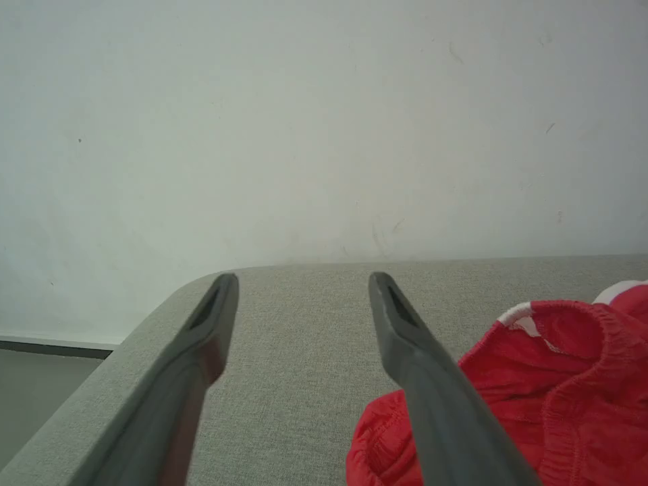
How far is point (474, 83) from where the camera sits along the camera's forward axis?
1.346 ft

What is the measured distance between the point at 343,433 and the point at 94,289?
2.533 ft

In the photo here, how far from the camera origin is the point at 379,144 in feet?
1.564

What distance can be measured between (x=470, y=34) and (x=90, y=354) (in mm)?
1151

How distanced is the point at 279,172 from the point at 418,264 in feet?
0.862

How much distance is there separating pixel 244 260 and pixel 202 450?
41.9 cm

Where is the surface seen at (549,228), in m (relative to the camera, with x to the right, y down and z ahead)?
(0.344, -0.022, 0.503)

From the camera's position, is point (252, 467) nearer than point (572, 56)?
Yes

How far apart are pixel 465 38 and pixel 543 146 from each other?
0.592 ft

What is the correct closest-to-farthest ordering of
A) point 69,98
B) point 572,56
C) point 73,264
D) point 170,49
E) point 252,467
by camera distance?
point 252,467 → point 572,56 → point 170,49 → point 69,98 → point 73,264

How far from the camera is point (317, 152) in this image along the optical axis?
50.0cm

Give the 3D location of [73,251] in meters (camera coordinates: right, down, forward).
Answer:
(-0.562, 0.020, 0.709)

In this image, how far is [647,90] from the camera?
1.258ft

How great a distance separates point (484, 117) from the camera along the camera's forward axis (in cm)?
43.2

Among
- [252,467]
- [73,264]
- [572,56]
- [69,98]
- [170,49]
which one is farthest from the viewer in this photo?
[73,264]

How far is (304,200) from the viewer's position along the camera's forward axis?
1.808 ft

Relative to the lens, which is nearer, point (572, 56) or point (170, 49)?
point (572, 56)

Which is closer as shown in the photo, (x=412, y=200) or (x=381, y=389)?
(x=381, y=389)

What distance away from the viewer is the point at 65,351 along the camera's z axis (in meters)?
0.944

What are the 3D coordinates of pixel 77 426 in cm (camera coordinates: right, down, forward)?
(-22.4, 16.8, 28.7)

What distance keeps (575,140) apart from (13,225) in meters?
1.081

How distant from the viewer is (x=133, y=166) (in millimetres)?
567

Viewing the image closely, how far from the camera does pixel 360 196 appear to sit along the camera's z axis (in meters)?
0.530
